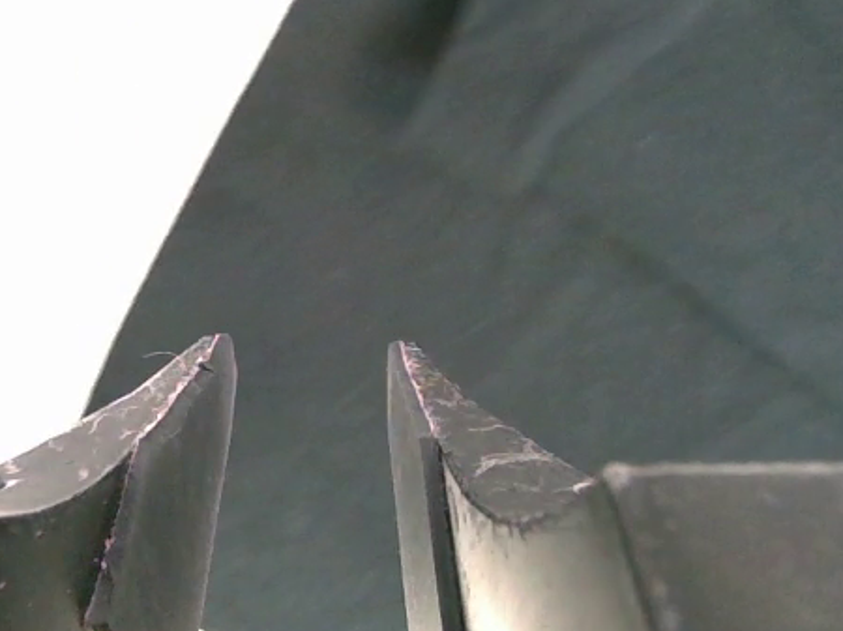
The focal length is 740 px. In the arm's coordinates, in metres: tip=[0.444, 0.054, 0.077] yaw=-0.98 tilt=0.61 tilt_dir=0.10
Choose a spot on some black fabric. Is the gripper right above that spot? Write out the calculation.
Black fabric: at (587, 126)
Going straight down, the gripper lands at: (251, 267)
Offset right in the image ~ 0.099 m
Offset up in the image ~ 0.035 m
Image right, in the arm's axes = (cos(yaw), sin(yaw)) = (cos(-0.98), sin(-0.98)) = (0.557, -0.830)
Image up, in the arm's axes = (-sin(yaw), cos(yaw)) = (0.830, 0.557)
Move = offset right * image right + offset up * image up = 0.099 * (0.557, -0.830) + 0.035 * (0.830, 0.557) = (0.084, -0.063) m
New position = tip + move = (0.444, 0.054) + (0.084, -0.063) = (0.528, -0.009) m
Length of the move = sqrt(0.084**2 + (-0.063)**2) = 0.105 m
Lined up (within 0.02 m)? 0.105 >= 0.02, so no
